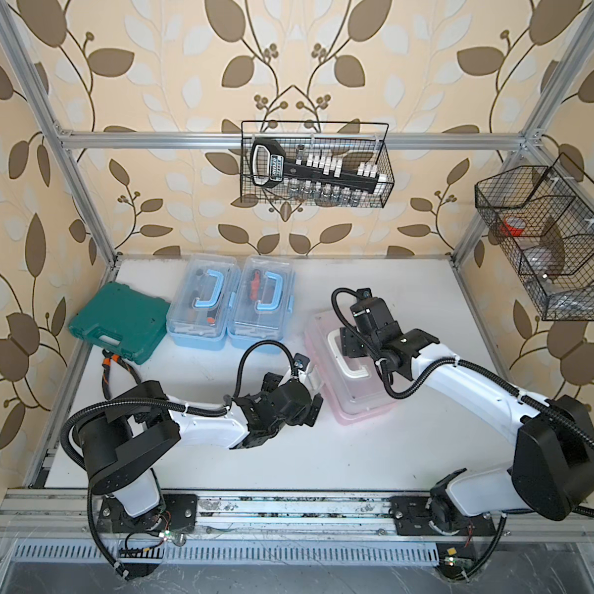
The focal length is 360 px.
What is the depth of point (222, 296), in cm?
98.0
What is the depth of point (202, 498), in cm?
79.1
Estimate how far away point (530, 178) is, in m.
0.94
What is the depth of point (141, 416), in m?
0.51
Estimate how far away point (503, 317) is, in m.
1.04
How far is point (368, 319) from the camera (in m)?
0.68
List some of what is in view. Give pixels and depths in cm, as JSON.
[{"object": "green tool case", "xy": [135, 321], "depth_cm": 100.3}, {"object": "red tape roll", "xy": [514, 231], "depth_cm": 82.8}, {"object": "orange screwdriver far box", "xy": [254, 285], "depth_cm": 105.0}, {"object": "black socket set holder", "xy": [269, 165], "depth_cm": 87.1}]
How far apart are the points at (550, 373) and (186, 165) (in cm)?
106.4
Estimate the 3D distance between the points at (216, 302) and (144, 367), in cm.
26.2
